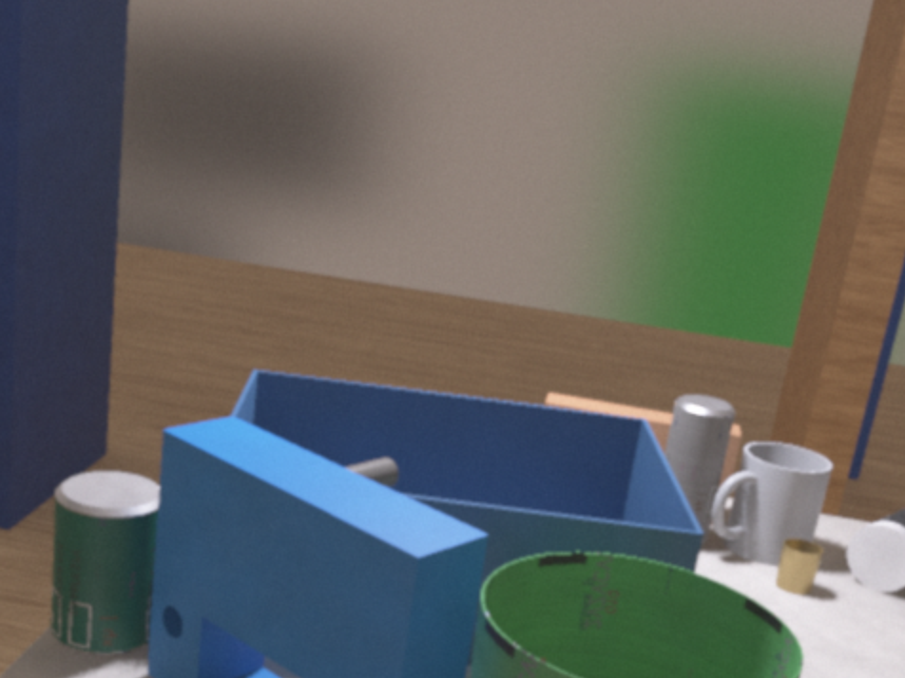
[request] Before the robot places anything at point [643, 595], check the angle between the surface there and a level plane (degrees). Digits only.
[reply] 89
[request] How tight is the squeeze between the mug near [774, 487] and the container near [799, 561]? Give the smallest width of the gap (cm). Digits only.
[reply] 2.6
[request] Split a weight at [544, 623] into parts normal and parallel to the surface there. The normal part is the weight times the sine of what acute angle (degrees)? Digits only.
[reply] 4
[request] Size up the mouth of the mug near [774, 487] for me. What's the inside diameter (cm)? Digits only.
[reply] 7.2
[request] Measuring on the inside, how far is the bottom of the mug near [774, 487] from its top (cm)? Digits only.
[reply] 9.0
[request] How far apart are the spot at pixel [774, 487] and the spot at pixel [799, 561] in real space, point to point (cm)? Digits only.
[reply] 7.7
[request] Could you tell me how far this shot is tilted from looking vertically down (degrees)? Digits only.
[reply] 76
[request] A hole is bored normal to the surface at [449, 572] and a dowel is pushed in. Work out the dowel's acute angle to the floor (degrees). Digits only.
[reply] 0
